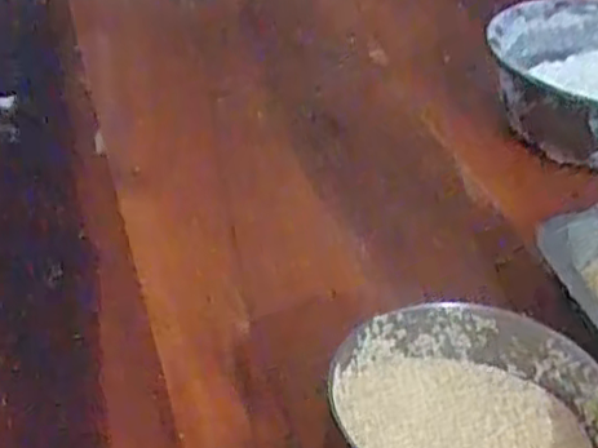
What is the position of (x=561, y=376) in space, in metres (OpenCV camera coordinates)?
(0.138, 0.082, 0.464)

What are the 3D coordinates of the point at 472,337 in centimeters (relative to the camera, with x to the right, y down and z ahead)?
(9.5, 6.4, 48.4)

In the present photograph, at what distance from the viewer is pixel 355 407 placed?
1.442 ft

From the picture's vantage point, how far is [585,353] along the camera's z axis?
18.08 inches

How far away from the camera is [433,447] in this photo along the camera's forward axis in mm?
428

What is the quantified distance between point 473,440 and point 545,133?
34.7 cm

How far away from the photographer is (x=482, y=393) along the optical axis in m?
0.471

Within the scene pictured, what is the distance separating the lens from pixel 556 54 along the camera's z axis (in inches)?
33.26

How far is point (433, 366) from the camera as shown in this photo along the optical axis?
1.601ft

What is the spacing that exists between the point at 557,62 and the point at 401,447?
52.6 cm

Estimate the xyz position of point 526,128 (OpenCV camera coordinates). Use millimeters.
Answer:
(177, -72, 712)

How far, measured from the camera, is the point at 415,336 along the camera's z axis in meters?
0.482

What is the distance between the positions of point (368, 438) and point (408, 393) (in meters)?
0.051

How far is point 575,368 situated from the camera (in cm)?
46.0

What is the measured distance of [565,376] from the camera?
1.521 ft
